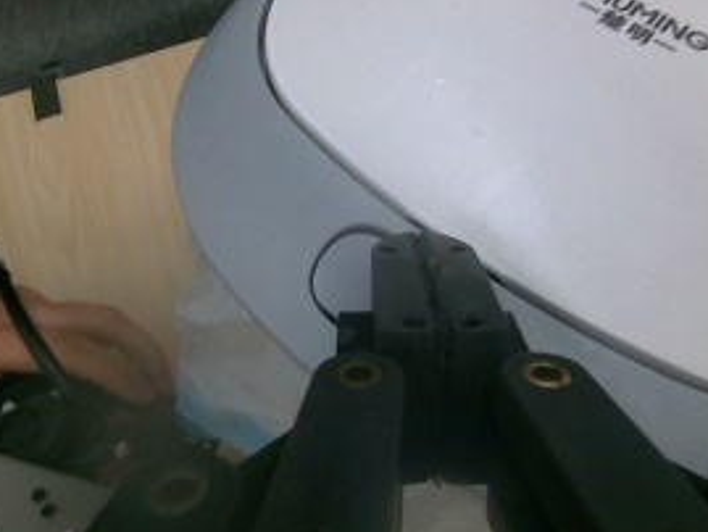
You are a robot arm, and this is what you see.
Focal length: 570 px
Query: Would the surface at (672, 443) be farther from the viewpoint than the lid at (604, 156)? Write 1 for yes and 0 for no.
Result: 0
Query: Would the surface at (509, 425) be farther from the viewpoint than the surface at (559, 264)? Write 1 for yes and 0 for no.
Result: 0
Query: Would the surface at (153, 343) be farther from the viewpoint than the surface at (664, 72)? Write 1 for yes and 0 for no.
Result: 1
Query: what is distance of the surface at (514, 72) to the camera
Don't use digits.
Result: One hundred thirty-two millimetres
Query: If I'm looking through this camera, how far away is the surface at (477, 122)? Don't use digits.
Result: One hundred twenty-seven millimetres
